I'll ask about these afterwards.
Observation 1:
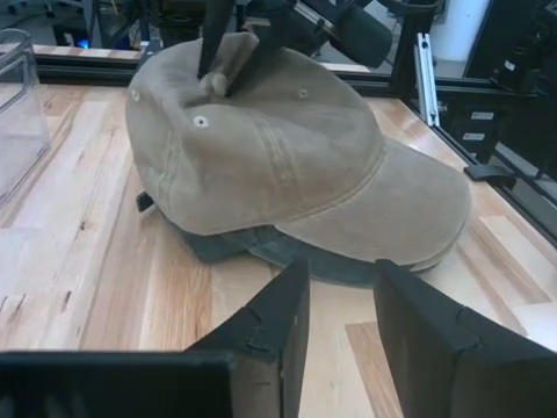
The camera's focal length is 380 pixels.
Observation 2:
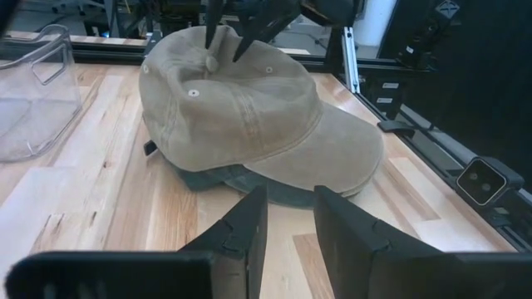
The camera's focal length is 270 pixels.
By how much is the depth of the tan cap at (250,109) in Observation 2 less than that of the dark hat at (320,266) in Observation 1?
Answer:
4.9 centimetres
